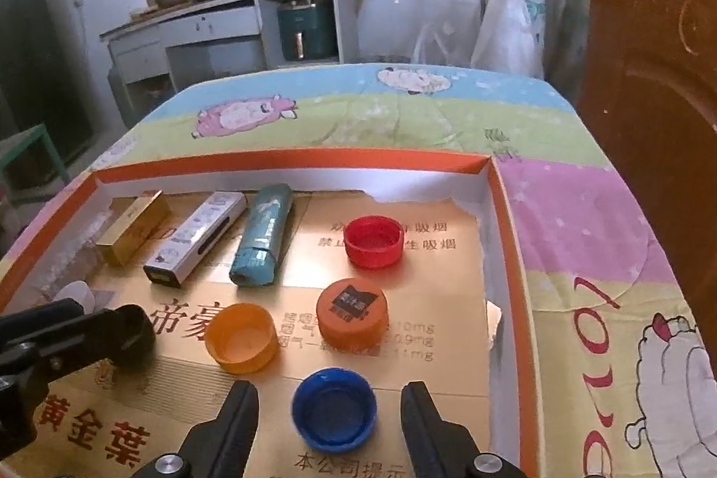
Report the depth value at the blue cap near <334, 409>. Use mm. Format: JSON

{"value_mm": 136}

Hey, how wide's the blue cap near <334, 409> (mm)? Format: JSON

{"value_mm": 31}

